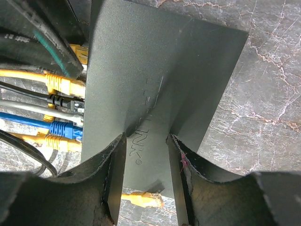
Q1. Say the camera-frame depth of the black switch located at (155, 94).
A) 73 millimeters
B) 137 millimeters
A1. B

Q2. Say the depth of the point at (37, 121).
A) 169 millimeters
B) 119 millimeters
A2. A

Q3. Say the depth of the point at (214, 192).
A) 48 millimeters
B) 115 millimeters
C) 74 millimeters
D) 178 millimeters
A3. A

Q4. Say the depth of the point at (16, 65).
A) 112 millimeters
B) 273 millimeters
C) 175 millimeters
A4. A

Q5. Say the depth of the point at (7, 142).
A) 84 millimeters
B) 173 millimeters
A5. B

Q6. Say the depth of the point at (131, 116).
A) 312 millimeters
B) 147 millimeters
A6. B

